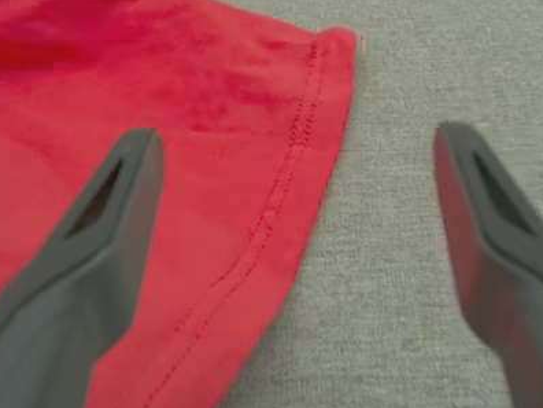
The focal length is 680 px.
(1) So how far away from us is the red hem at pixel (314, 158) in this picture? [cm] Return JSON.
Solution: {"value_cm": 23.4}
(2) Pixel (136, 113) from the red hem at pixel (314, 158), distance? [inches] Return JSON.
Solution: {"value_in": 2.8}
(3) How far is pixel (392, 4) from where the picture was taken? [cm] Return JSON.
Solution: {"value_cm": 30.8}
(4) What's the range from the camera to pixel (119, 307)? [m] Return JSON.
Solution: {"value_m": 0.090}
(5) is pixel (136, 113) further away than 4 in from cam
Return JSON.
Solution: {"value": true}
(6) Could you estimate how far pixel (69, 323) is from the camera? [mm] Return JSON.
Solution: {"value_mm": 79}
